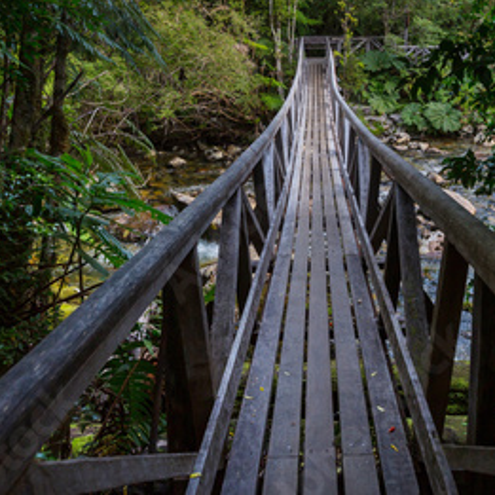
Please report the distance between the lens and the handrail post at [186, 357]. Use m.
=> Looks like 2.38 m.
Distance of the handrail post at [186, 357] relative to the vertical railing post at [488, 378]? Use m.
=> approx 1.26 m
